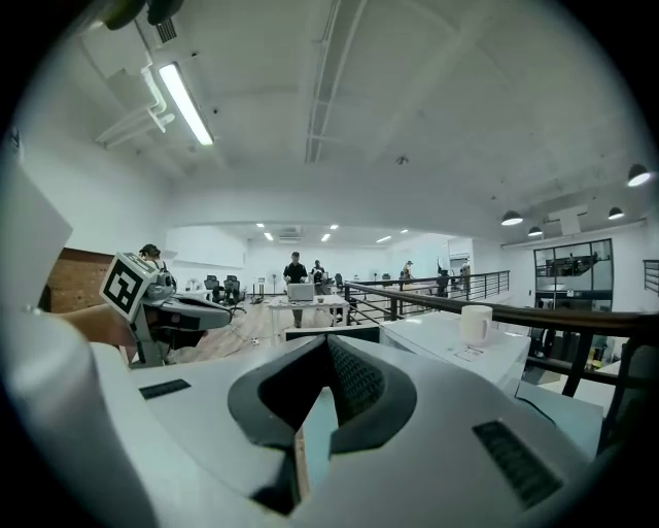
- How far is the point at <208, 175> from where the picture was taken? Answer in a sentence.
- The point at <208, 175> has a depth from the camera of 2.57 m.
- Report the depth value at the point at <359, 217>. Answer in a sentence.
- The point at <359, 217> lies at roughly 3.08 m from the camera.
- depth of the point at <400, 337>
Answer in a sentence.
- The distance from the camera to the point at <400, 337> is 0.45 m.
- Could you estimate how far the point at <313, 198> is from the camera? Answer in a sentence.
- The distance from the camera to the point at <313, 198> is 2.94 m.
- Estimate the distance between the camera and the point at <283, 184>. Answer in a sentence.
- In camera coordinates, the point at <283, 184> has a depth of 2.83 m.
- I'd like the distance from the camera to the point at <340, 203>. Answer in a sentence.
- Along the camera's viewing axis, the point at <340, 203> is 3.01 m out.
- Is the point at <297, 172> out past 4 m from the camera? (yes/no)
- No
